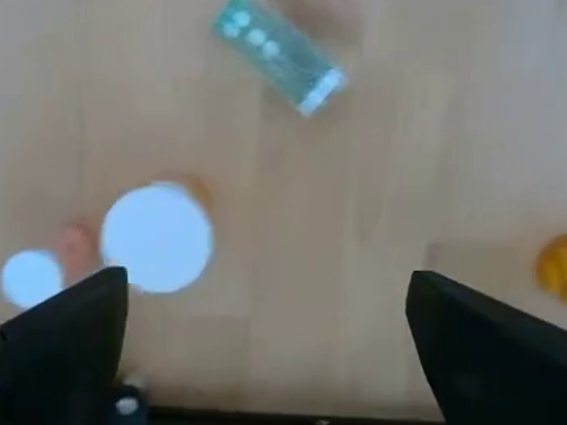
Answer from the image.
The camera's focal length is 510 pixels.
1. which is deeper the green bottle at x=277, y=52 or the white-capped orange bottle at x=159, y=238
The green bottle
2. Hey, how wide's the green bottle at x=277, y=52?
1.1 inches
3. Roughly how long would you say the green bottle at x=277, y=52 is?
2.7 inches
